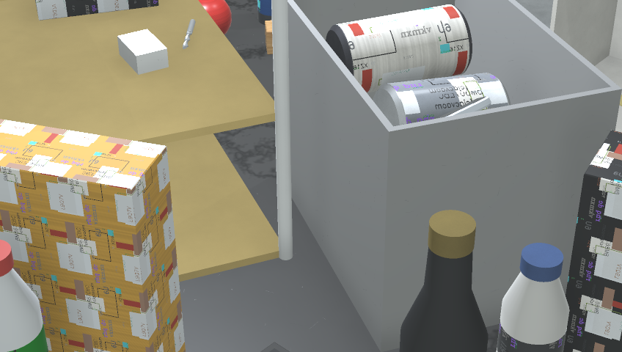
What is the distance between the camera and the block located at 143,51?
Around 1031mm.

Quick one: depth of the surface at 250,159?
Around 1208mm.

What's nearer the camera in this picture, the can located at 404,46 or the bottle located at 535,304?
The bottle.

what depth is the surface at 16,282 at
Around 791mm.

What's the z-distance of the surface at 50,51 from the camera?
Around 1076mm.

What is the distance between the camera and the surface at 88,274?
Around 822mm.

